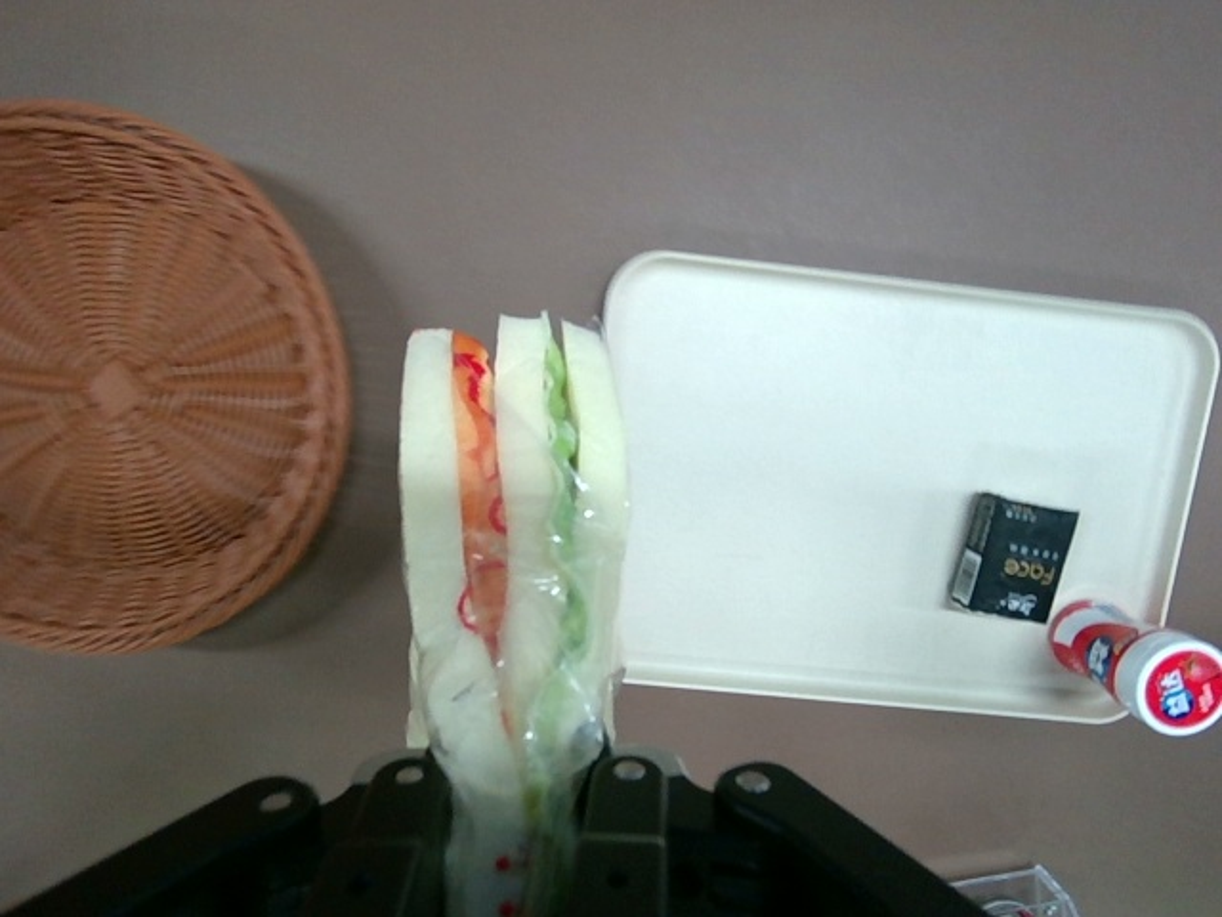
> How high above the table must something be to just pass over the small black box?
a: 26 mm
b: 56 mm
a: 26 mm
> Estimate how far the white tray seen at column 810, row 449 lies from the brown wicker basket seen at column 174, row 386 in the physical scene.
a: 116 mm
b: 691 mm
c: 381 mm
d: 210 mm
c: 381 mm
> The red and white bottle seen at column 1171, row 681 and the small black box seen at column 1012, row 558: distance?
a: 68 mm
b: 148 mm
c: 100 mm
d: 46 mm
c: 100 mm
